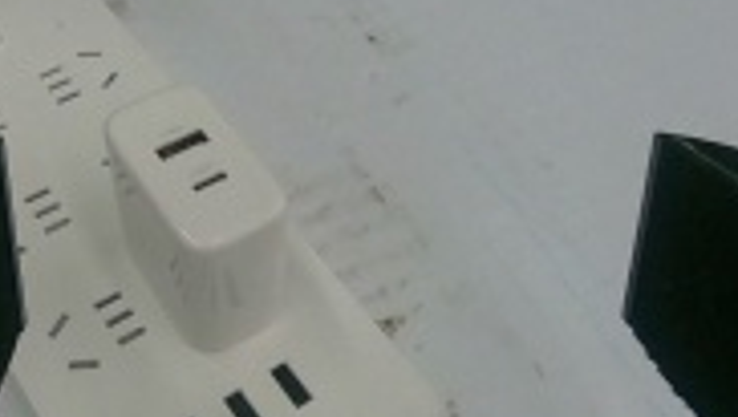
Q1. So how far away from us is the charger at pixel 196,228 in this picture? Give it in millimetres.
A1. It's about 192 mm away.

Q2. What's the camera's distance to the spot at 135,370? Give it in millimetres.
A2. Depth: 215 mm.

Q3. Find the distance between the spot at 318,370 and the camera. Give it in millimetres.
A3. 222 mm, roughly.

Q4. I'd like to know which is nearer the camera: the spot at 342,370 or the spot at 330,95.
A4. Going with the spot at 342,370.

